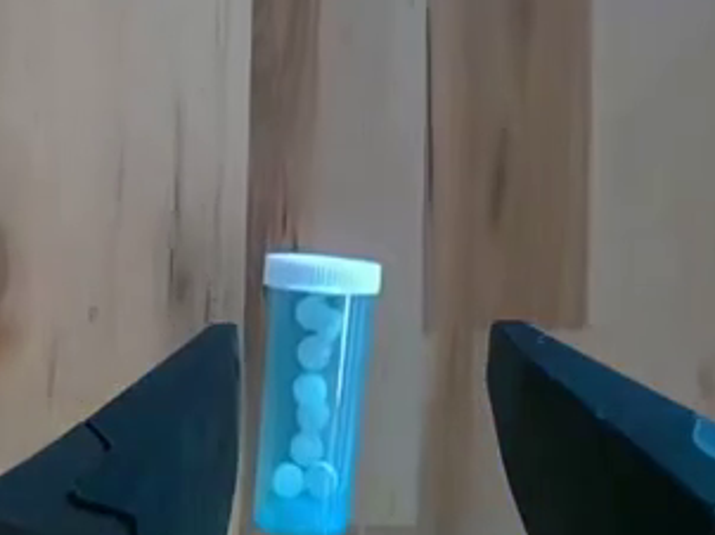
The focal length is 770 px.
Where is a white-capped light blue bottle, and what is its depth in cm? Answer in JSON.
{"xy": [323, 287], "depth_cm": 17.2}
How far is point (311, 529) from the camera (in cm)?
18.3
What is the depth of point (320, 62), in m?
0.192
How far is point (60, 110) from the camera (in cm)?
18.5
